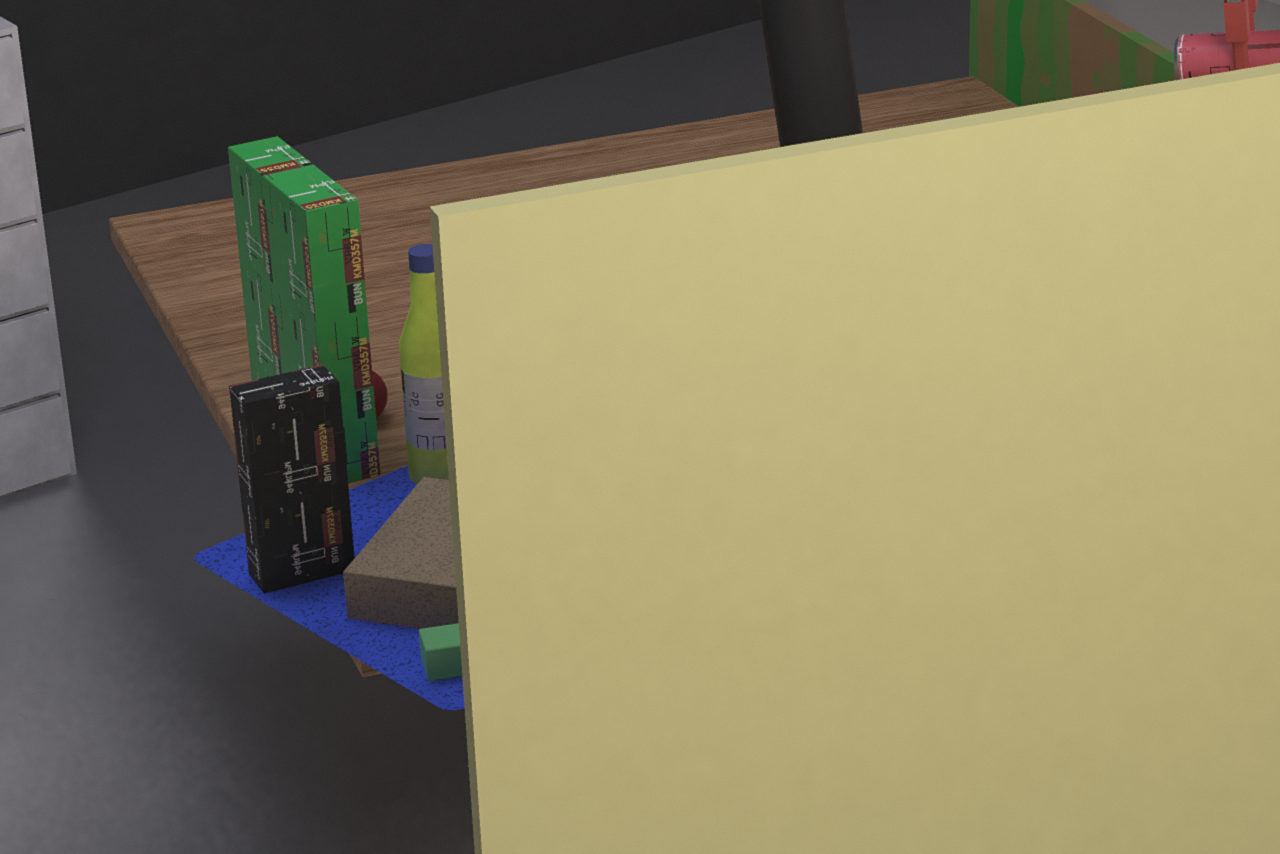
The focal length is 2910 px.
Prompt: Which one is deeper in the image, the surface at 321,207 or the surface at 233,529?
Response: The surface at 233,529

Prompt: Can you tell how far the box at 293,477 is from the camera?
Response: Approximately 2.55 m

Prompt: Can you tell me whether the surface at 459,540 or the surface at 191,390 is closer to the camera?
Response: The surface at 459,540

Prompt: For the surface at 1271,277 and the surface at 237,445, whose distance to the camera is larger?
Response: The surface at 237,445

Prompt: Less than 1 m from the camera: is that where the surface at 471,443 is?
Response: Nope

Prompt: The box at 293,477 from the surface at 321,207, distance?
Response: Approximately 0.26 m

Prompt: Estimate the distance that separates the surface at 237,445 and the surface at 233,529.
Response: Approximately 1.66 m

